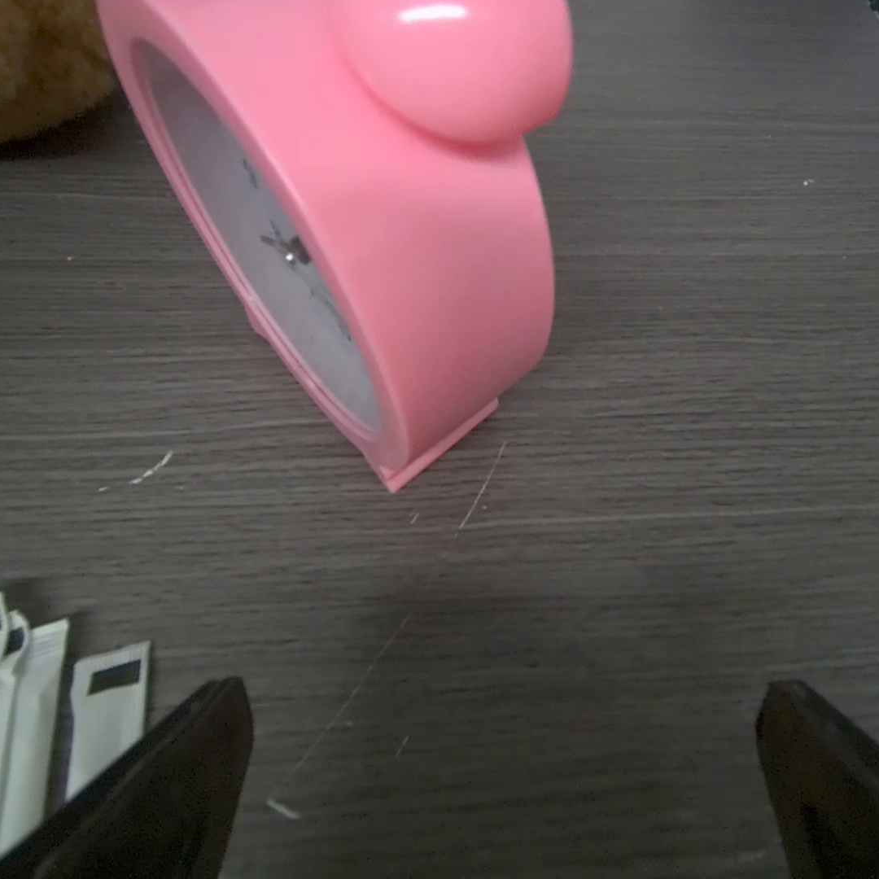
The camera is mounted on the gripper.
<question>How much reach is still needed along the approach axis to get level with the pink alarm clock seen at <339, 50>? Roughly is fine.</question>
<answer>The pink alarm clock seen at <339, 50> is 3 cm ahead.</answer>
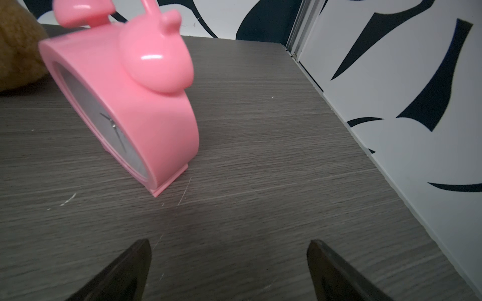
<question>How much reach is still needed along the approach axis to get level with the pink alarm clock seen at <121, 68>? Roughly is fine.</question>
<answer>The pink alarm clock seen at <121, 68> is 3 cm ahead.</answer>
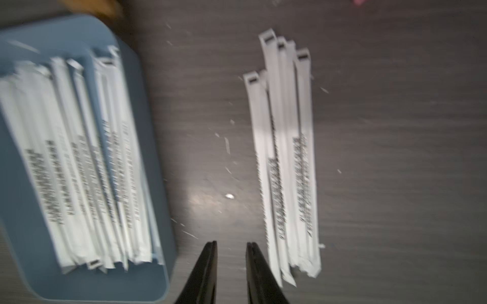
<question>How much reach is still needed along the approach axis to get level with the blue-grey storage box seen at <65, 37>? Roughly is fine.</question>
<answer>The blue-grey storage box seen at <65, 37> is 11 cm ahead.</answer>
